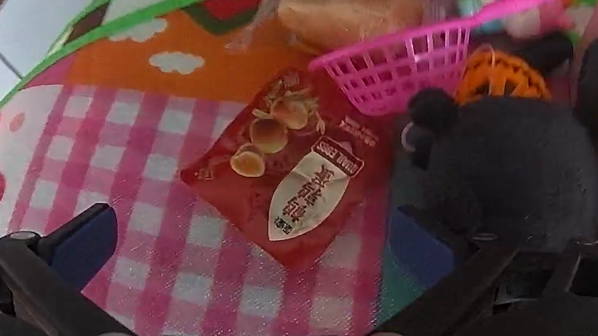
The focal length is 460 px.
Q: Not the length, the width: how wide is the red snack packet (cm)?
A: 7.5cm.
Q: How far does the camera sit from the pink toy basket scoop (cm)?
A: 18.9cm.
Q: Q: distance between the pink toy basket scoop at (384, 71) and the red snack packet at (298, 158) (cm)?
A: 5.2cm.
